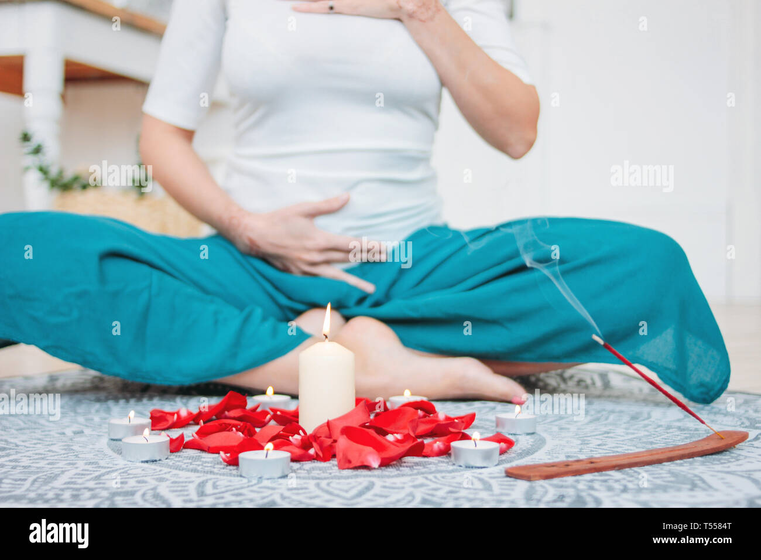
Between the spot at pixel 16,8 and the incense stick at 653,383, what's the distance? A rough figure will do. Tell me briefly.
Straight line: 1357 millimeters.
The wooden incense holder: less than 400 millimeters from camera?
Nope
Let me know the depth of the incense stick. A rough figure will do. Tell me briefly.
871 millimeters, roughly.
